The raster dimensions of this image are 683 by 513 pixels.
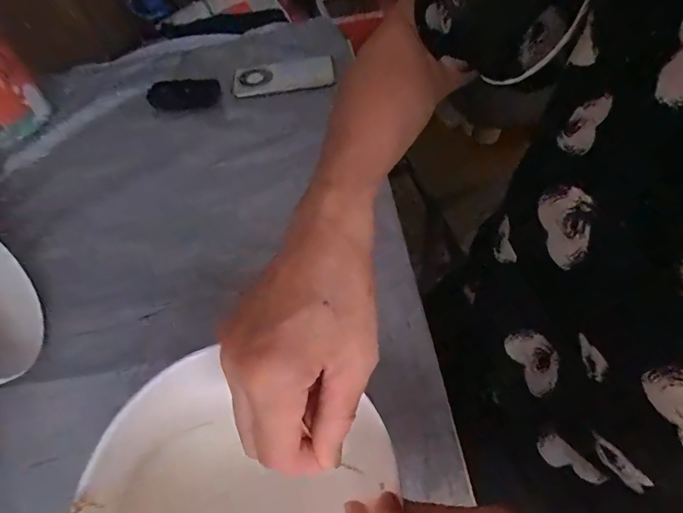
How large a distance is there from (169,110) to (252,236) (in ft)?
0.894

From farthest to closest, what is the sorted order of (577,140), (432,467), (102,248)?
(102,248), (432,467), (577,140)

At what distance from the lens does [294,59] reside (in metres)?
0.703

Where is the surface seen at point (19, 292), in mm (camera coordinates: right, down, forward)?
(-350, 39, 455)

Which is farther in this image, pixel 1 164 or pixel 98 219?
pixel 1 164

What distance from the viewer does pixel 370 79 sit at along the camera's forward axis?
1.029 ft

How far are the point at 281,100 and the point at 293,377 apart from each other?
0.554 metres

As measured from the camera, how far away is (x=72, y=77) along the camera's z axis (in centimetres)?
71.5

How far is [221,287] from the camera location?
1.500ft

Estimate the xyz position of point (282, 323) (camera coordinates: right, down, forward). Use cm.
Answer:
(-2.7, 3.0, 18.9)

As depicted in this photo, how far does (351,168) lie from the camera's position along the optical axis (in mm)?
249

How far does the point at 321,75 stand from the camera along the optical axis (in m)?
0.710

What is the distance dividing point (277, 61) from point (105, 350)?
52.7cm

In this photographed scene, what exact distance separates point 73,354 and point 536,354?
17.09 inches

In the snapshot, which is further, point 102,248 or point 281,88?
point 281,88

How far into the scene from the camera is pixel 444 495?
33.2cm

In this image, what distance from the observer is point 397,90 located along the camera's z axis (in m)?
0.322

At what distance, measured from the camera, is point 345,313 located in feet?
0.658

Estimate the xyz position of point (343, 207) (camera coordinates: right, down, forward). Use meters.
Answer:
(0.001, -0.026, 0.226)

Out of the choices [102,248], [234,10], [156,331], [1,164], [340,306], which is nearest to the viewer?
[340,306]

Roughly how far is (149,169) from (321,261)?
1.485 ft

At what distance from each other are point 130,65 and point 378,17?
787mm

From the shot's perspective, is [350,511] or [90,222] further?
[90,222]
